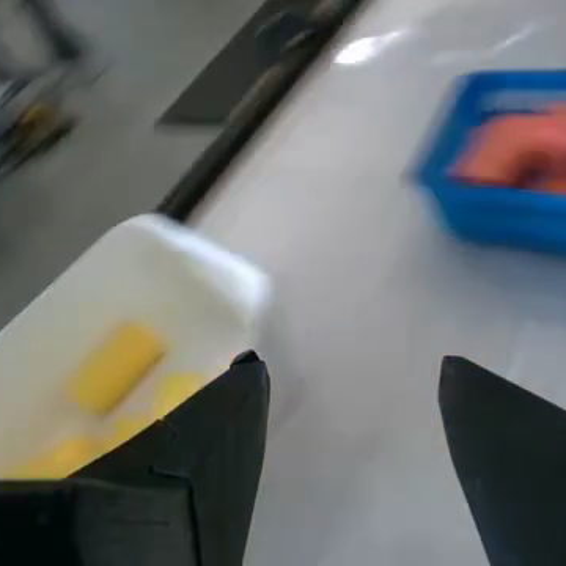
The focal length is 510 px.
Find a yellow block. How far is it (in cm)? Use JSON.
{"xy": [128, 352], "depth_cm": 33.0}
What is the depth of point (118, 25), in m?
3.40
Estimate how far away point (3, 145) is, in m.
2.82
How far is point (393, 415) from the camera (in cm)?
27.4
